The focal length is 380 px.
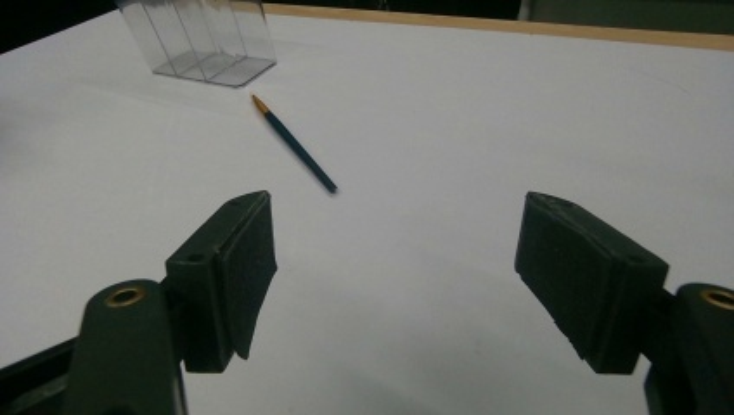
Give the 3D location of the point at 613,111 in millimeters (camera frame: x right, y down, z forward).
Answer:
(168, -65, 253)

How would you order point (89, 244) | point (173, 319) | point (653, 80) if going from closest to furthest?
1. point (173, 319)
2. point (89, 244)
3. point (653, 80)

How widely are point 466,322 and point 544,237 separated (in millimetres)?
77

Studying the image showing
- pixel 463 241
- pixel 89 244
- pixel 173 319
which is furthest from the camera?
pixel 89 244

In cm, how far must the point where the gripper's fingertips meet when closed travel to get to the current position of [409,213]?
9.4

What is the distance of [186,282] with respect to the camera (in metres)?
0.067

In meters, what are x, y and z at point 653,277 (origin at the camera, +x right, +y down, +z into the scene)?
(0.052, 0.013, 0.067)

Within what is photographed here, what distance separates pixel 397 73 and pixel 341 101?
61 millimetres

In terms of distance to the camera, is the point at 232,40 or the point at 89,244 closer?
the point at 89,244

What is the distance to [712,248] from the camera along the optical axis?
169 millimetres

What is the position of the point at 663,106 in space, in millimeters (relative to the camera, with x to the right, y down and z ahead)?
(200, -68, 251)

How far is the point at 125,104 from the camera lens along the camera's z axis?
1.108ft

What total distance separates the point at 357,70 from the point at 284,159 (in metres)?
0.137

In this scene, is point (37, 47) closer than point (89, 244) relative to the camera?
No

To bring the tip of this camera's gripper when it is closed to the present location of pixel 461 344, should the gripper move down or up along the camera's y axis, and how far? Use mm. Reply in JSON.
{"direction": "down", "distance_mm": 49}

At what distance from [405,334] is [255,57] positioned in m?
0.292

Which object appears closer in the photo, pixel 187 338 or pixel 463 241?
pixel 187 338

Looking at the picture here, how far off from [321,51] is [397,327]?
0.313 metres

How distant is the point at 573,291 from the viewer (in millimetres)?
81

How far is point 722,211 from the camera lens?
18.3 centimetres

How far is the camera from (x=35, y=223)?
0.754ft

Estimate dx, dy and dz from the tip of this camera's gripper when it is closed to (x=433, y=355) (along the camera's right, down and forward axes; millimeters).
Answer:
(18, 52, 36)

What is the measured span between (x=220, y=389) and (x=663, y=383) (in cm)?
14.2

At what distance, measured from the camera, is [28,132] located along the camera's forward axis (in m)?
0.316

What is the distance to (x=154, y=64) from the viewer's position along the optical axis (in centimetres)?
37.1

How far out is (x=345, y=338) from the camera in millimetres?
157

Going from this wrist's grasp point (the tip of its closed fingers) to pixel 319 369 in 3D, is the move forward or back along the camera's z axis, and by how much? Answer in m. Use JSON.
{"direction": "forward", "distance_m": 0.036}
